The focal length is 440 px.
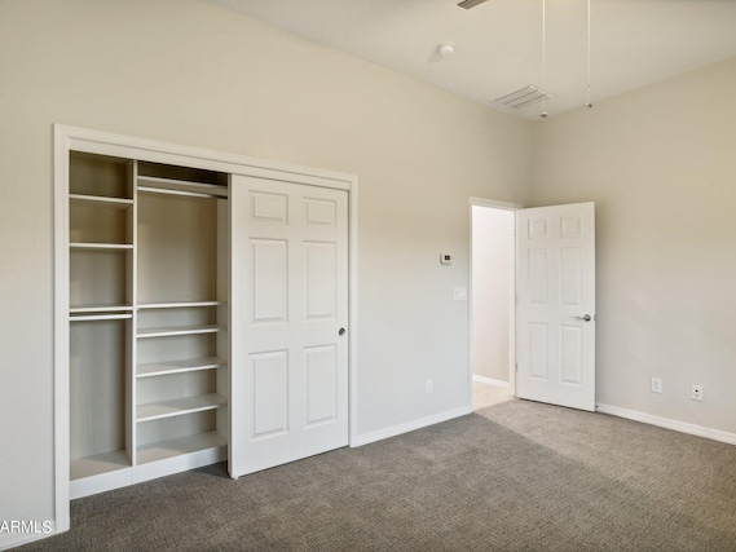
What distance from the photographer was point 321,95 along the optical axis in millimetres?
3334

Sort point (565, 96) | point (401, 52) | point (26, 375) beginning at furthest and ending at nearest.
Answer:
point (565, 96)
point (401, 52)
point (26, 375)

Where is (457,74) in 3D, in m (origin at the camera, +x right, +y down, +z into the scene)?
(0.77, -1.75, 3.81)

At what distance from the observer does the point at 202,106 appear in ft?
9.20

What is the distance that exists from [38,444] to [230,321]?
117cm

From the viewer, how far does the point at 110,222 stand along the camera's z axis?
302cm

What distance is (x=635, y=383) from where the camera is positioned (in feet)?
13.5

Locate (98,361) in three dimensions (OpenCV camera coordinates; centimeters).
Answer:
(-182, 58, 301)

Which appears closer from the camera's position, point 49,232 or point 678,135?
point 49,232

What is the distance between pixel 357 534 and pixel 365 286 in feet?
5.90

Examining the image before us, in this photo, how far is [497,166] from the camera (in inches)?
182

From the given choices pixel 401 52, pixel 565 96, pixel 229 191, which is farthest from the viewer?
pixel 565 96

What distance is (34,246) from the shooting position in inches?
90.1

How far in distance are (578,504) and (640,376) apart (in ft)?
6.70

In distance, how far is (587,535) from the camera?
7.46 feet

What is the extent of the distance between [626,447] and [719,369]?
107cm

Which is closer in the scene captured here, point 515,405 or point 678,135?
point 678,135

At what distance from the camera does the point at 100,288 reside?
299 centimetres

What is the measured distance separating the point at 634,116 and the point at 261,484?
4456mm

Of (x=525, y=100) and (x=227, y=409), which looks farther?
(x=525, y=100)

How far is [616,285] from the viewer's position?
427cm

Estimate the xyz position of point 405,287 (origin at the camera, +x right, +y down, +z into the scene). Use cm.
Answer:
(33, 10, 384)

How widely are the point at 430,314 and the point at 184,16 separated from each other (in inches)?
115
